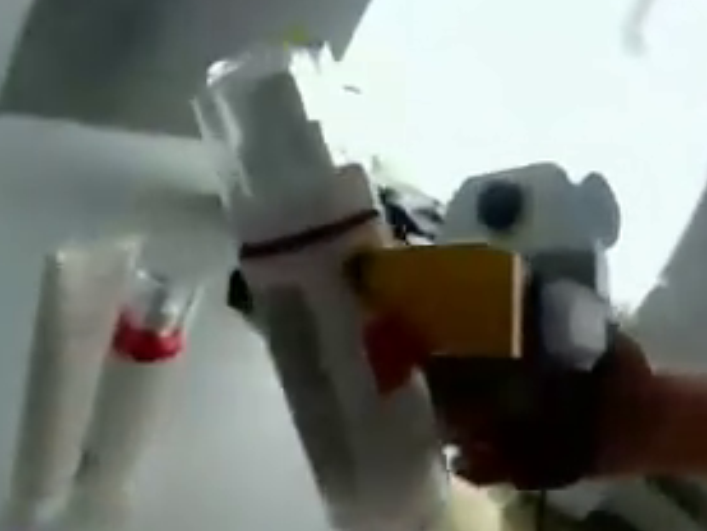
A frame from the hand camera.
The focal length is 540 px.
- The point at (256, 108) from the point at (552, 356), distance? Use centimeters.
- 10.3 cm.
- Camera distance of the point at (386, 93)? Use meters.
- 2.382 m.
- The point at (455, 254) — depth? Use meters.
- 0.116 m.
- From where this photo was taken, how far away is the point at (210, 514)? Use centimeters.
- 34.4 cm.
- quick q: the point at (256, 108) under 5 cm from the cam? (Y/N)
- N.
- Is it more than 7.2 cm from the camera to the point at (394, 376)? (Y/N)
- Y.
